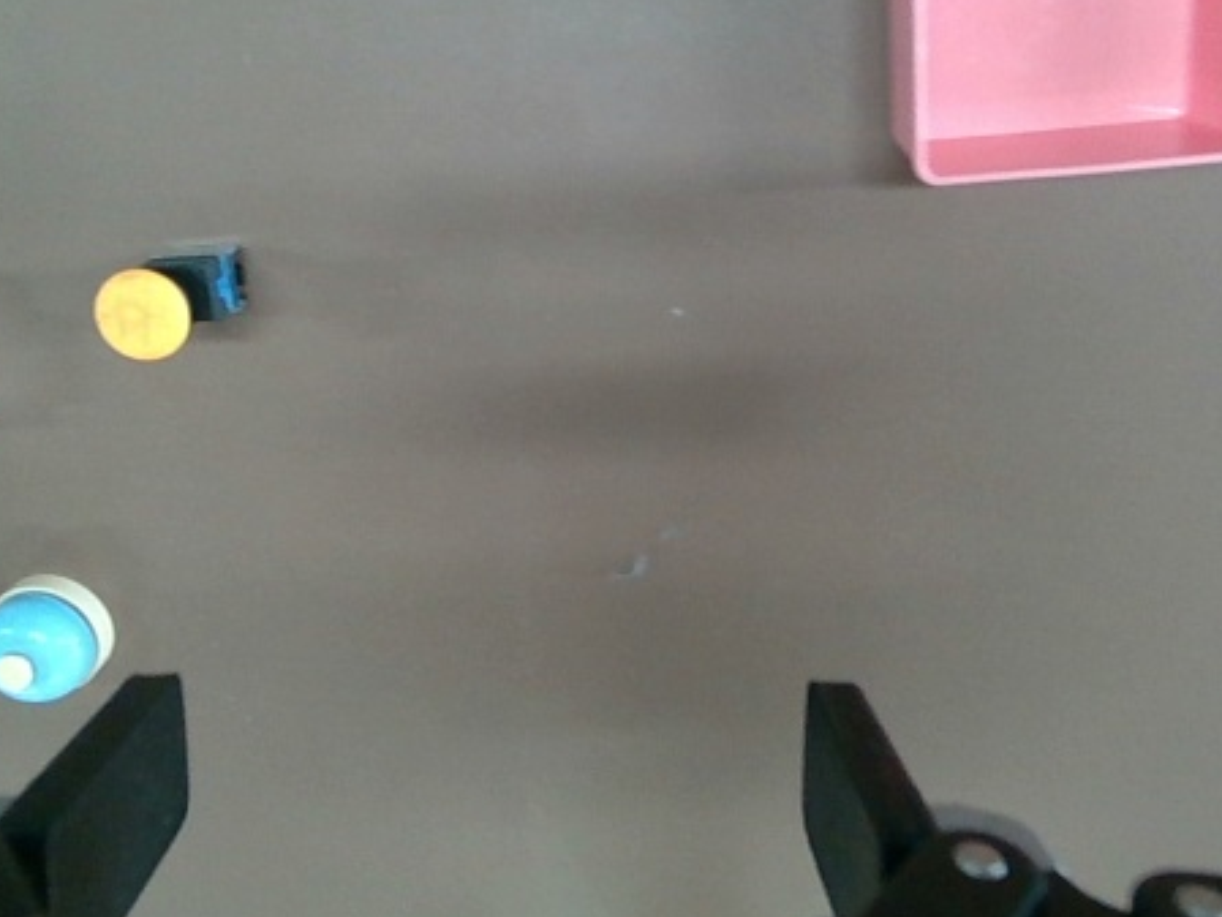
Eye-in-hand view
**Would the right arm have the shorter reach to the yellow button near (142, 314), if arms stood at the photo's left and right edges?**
no

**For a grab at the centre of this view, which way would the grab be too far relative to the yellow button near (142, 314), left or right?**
right

